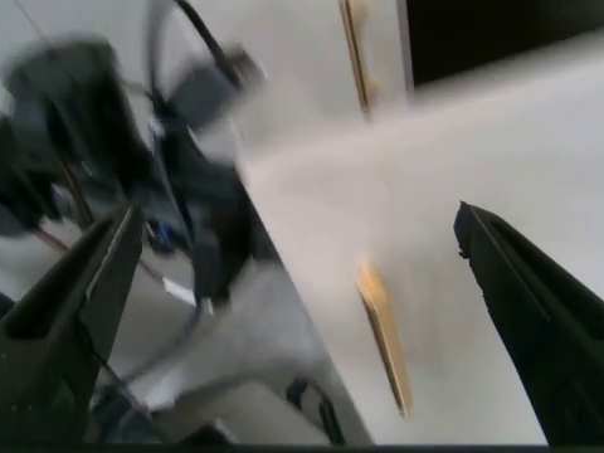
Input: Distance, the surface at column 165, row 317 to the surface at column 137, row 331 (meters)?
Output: 0.066 m
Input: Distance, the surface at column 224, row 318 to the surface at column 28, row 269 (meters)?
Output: 0.502 m
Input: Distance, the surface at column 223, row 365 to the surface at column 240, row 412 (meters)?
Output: 0.270 m
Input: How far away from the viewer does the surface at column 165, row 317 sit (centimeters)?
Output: 92.1 cm
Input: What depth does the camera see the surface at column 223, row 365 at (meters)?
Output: 0.969 m
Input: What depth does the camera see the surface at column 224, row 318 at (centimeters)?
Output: 105.9 cm
